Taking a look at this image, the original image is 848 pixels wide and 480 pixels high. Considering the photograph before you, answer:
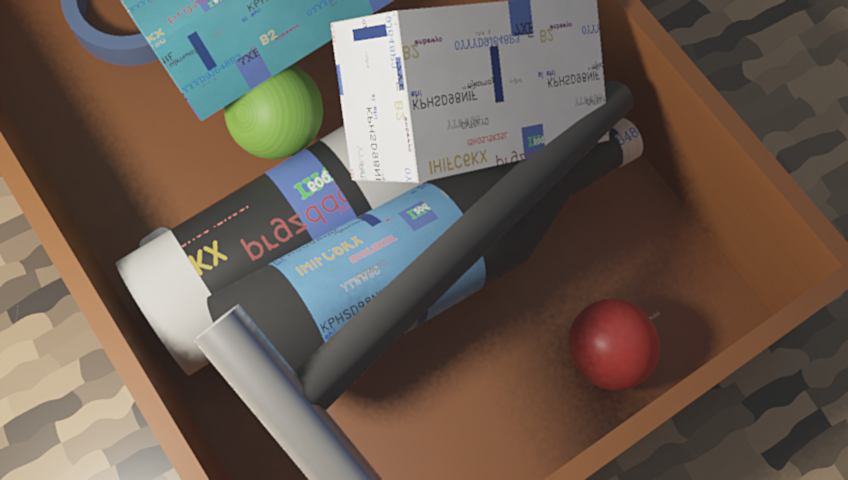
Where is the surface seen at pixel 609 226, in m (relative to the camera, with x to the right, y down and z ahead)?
(0.135, -0.010, 0.730)

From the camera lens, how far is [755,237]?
2.203 ft

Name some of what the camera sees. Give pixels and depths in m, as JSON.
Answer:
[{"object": "box", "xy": [464, 84], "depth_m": 0.567}]

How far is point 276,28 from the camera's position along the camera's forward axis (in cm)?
61.9

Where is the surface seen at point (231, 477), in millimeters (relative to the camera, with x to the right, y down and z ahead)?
(-128, 158, 667)

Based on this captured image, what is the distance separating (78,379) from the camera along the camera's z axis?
690 mm

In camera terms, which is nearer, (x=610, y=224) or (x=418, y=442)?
(x=418, y=442)

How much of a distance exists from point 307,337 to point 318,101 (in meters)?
0.179

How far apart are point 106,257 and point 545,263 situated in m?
0.314

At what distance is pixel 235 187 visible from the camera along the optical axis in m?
0.735

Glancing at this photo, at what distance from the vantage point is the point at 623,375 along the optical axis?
0.645 meters

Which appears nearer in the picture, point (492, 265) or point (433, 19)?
point (433, 19)

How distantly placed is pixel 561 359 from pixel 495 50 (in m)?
0.232

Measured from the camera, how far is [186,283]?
2.034 ft

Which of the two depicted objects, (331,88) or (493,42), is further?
(331,88)

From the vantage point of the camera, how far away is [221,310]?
56.0 cm

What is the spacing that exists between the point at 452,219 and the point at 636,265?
0.611ft

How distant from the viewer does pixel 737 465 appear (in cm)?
67.8
